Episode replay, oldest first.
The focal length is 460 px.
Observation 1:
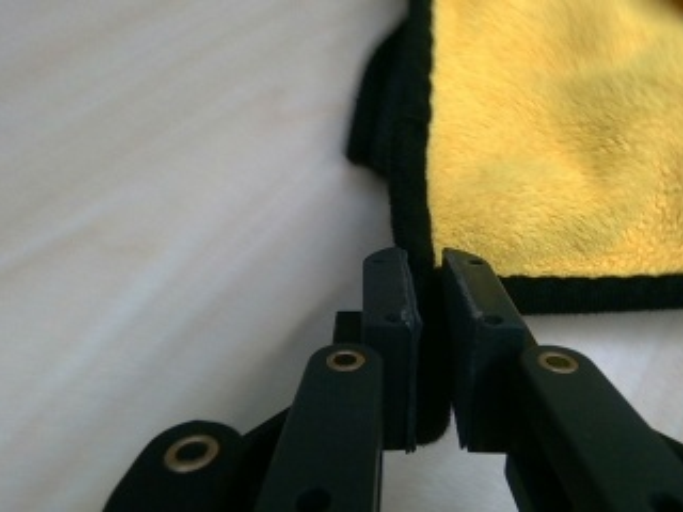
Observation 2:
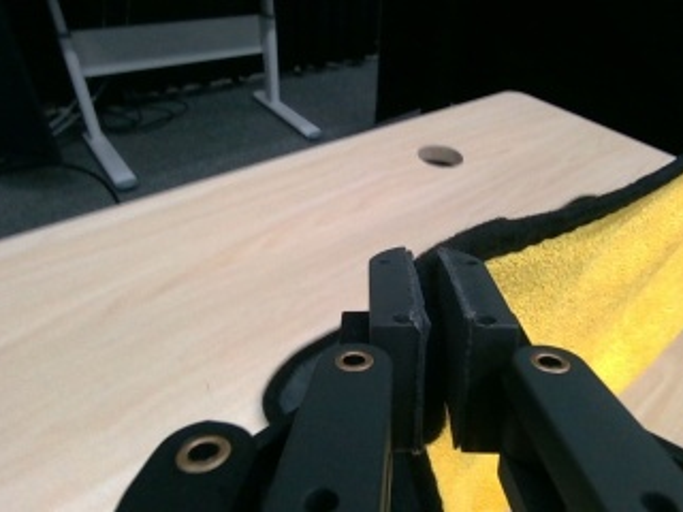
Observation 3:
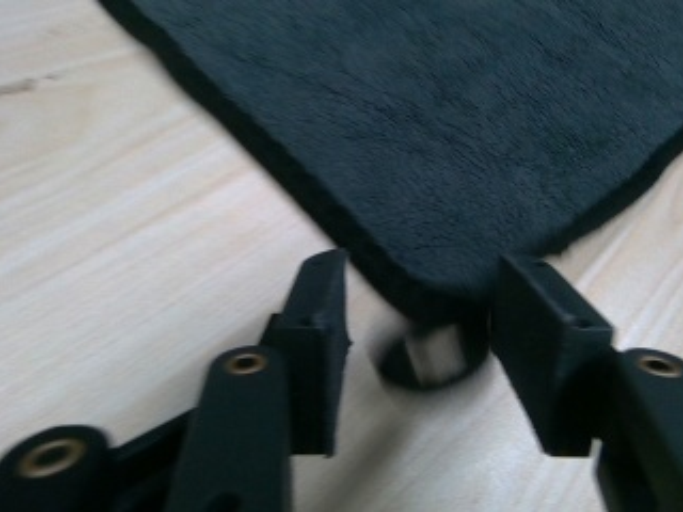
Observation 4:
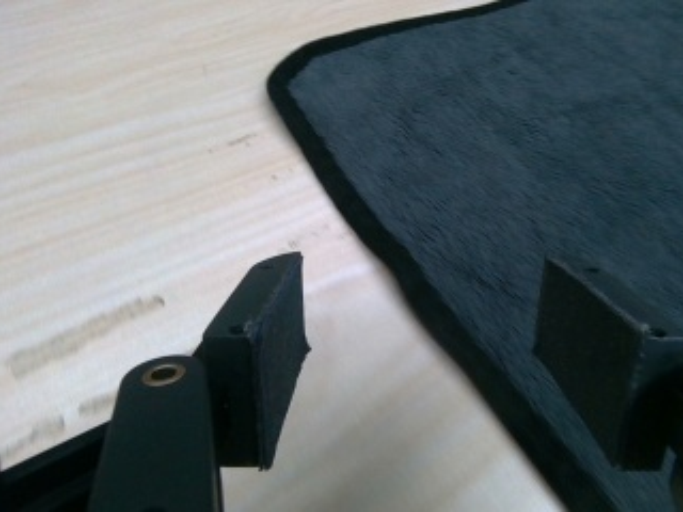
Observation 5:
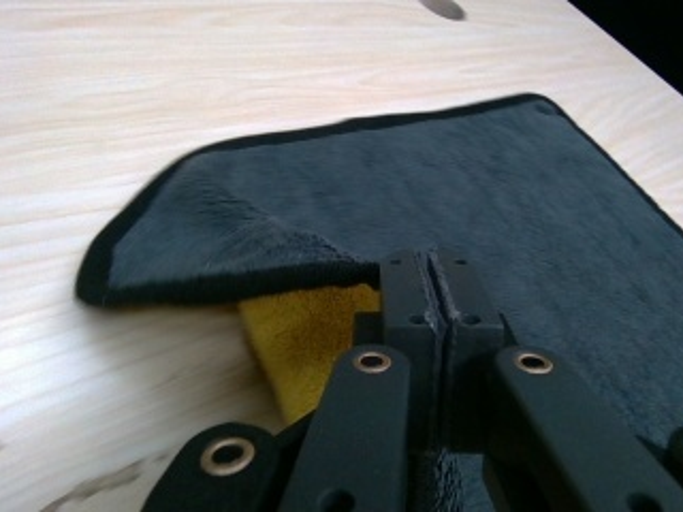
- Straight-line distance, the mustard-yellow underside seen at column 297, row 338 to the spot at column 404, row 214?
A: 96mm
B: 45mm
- A
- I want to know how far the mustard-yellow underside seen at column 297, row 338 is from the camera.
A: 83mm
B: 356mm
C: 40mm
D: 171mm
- D
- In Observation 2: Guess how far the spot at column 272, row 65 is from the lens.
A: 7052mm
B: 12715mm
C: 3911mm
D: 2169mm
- D
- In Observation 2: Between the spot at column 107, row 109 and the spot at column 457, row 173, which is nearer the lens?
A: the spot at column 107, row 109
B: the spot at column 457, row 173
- B
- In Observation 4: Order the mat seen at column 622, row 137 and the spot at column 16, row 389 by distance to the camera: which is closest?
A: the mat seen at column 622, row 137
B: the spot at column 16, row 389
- B
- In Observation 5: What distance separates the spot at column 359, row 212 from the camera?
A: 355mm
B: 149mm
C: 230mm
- C
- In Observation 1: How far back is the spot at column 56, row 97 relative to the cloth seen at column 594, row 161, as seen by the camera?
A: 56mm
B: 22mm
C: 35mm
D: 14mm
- C
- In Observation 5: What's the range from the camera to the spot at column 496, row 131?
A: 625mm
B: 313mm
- B
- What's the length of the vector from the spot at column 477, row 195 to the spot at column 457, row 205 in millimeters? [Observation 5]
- 19mm
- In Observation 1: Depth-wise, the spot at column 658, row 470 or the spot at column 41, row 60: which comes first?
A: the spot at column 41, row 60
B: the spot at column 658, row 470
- B
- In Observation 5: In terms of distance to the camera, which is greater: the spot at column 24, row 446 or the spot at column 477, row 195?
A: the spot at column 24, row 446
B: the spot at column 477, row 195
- B
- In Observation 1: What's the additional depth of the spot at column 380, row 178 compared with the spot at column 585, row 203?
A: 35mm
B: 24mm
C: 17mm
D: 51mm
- A
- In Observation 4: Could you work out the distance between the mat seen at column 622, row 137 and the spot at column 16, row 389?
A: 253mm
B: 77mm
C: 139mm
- A
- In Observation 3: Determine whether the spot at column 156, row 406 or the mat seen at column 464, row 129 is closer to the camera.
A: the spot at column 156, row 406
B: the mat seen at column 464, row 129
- A
